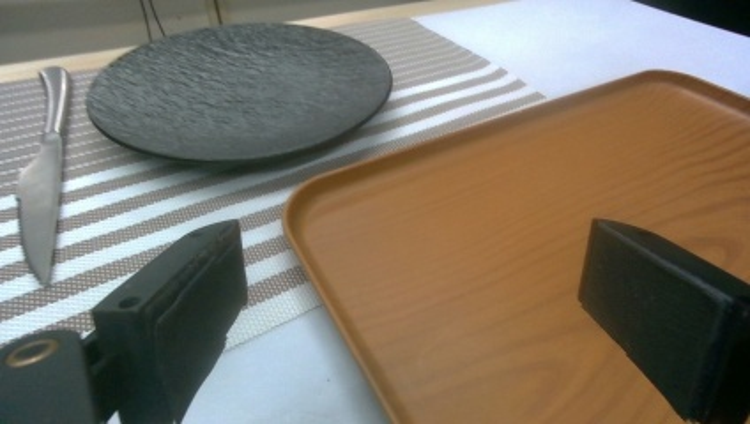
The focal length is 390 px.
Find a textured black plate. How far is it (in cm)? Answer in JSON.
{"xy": [239, 87], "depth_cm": 29.1}
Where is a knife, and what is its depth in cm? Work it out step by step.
Pixel: (39, 177)
Edges: (20, 172), (62, 177)
Size in pixels = sqrt((62 - 20)^2 + (177 - 172)^2) = 42 px
Physical size ≈ 2.5 cm
Depth = focal length * physical size / size in pixels = 390 * 2.5 / 42 = 23.2 cm
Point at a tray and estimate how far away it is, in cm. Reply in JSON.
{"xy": [531, 230], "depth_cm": 21.1}
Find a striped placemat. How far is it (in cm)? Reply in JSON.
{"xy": [160, 212], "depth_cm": 20.7}
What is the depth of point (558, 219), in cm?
21.8
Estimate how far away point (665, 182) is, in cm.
24.9
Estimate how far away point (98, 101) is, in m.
0.246
